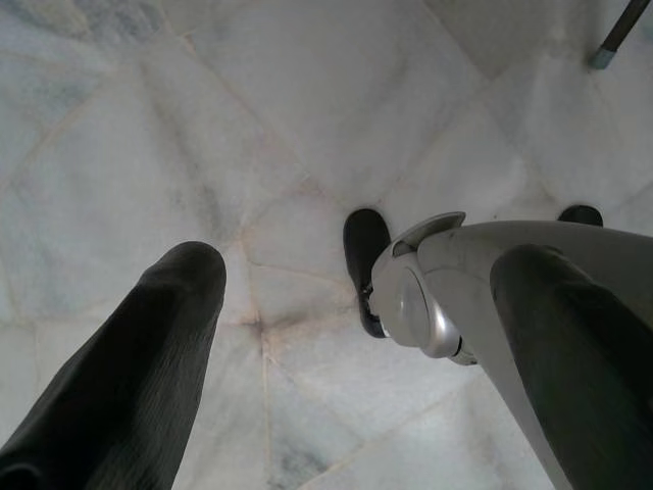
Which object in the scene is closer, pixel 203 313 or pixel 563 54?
pixel 203 313

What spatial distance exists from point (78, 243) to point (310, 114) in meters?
0.391

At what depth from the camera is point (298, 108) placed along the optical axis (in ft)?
1.927

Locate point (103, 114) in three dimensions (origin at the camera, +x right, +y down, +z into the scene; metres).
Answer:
(-0.323, -0.184, 0.590)

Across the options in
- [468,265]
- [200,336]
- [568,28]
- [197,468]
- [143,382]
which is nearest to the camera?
[143,382]

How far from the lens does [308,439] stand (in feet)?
2.078

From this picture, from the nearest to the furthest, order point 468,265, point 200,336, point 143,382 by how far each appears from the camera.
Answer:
point 143,382
point 200,336
point 468,265

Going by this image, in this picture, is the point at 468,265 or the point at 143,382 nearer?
the point at 143,382

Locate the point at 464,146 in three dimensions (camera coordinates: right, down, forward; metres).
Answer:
(0.194, -0.139, 0.595)

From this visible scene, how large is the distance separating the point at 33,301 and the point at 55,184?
181mm

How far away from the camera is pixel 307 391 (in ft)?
2.055

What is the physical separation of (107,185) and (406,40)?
0.476 m

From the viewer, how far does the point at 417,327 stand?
0.894ft

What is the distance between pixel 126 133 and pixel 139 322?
612mm

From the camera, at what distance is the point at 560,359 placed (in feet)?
0.243

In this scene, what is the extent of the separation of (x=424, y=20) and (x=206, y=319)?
0.616 metres

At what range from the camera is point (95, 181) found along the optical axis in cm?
60.1

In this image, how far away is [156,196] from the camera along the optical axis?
0.602m

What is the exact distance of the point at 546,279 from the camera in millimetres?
84

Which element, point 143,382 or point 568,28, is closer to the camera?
point 143,382

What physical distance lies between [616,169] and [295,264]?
48.9 centimetres

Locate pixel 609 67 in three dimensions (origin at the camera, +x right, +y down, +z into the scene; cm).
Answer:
(39.8, -25.0, 58.7)

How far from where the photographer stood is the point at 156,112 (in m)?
0.589
